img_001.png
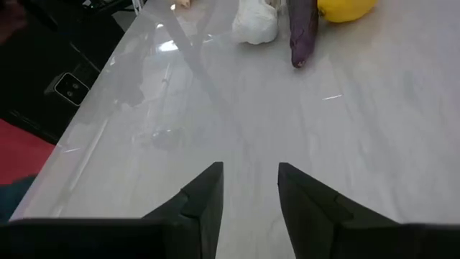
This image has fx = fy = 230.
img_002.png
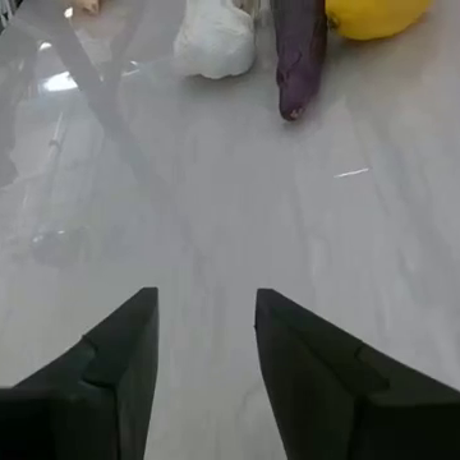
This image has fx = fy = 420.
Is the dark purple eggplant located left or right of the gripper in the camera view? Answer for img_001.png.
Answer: Right
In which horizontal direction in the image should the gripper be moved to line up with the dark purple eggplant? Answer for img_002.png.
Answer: Right
